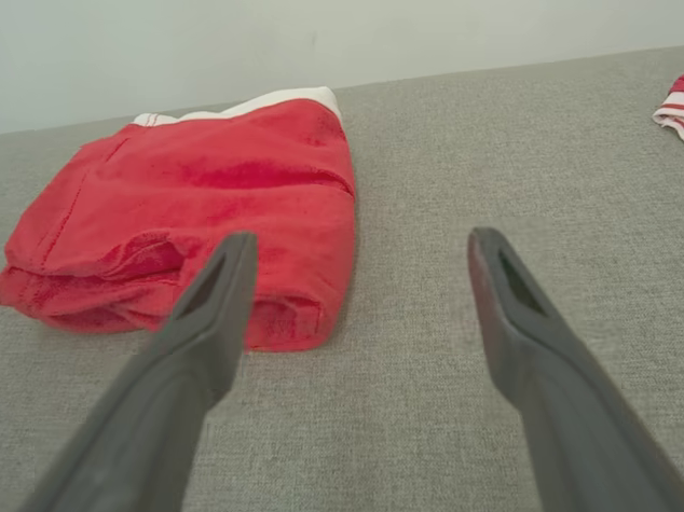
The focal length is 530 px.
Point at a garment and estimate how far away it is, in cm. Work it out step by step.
Pixel: (190, 178)
Edges: (19, 219), (353, 219)
Apparent span = 353 - 19 = 334 px
Real span ~ 16.7 cm
Depth = focal length * real span / apparent span = 530 * 16.7 / 334 = 26.5 cm
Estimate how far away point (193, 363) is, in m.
0.08
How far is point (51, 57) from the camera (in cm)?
64.5
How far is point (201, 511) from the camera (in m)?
0.18
